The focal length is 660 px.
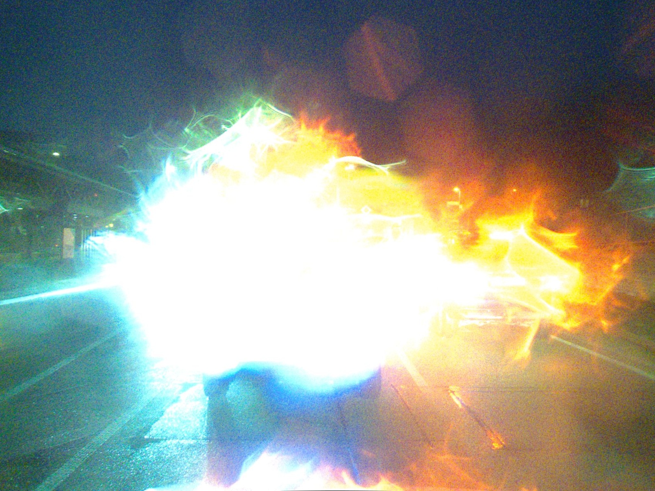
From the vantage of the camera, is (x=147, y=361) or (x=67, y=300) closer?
(x=147, y=361)

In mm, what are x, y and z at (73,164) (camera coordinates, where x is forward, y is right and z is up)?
(42534, -16334, 4940)

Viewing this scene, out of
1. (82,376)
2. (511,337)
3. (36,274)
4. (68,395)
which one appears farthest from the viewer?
(36,274)

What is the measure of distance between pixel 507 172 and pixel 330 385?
34138 mm

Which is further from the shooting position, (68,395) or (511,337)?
(511,337)

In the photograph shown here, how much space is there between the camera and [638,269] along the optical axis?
18066 millimetres

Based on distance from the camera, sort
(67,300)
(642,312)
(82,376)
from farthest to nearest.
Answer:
(67,300), (642,312), (82,376)

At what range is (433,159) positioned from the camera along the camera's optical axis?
49807 mm

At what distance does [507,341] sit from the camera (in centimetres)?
1021

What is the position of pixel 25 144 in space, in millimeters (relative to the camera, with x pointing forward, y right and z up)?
(32688, -14899, 4774)

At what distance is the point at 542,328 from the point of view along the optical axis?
1023 cm

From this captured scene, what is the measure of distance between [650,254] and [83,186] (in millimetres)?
30585

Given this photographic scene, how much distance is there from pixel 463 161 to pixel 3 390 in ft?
146

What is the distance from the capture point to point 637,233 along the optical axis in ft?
61.4

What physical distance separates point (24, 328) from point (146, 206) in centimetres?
5302

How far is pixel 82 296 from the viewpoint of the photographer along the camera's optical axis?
18734mm

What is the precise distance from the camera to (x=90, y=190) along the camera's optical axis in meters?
38.0

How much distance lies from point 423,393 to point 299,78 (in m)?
3.35

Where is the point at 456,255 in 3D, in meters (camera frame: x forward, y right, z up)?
(10.31, 2.02, -0.16)

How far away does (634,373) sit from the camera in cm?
809

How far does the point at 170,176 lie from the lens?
1564 cm

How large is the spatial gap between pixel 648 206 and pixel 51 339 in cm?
1537

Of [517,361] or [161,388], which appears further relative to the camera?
[517,361]
